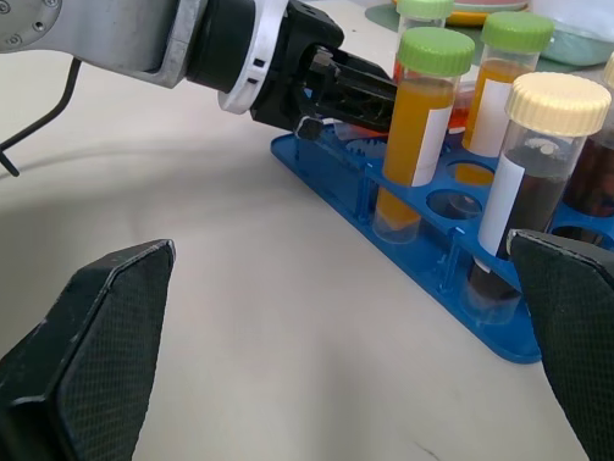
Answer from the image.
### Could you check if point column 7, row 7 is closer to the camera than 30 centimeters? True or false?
True

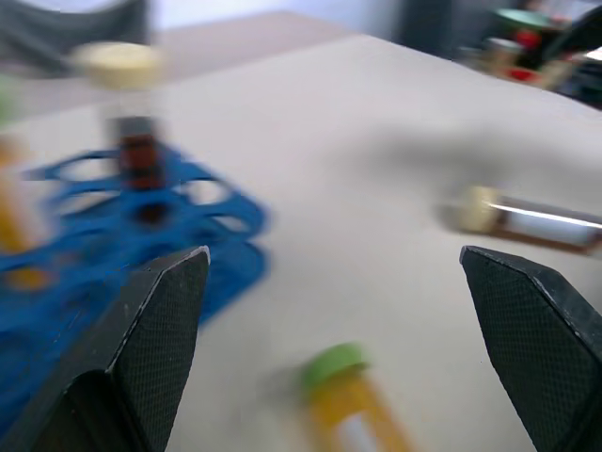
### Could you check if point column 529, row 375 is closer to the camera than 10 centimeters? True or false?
True

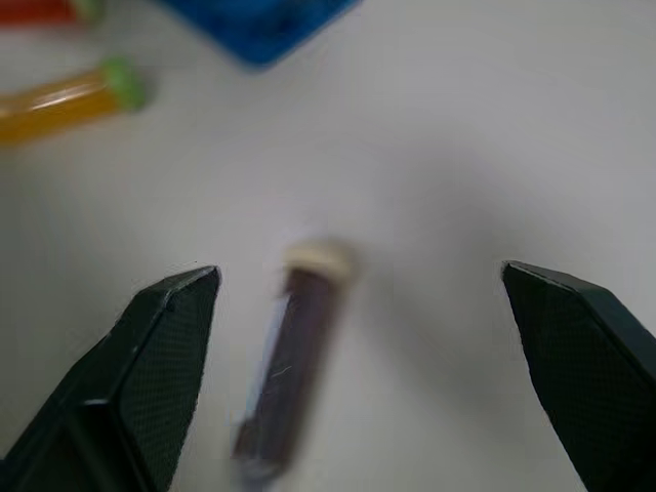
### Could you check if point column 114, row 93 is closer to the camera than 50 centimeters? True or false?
True

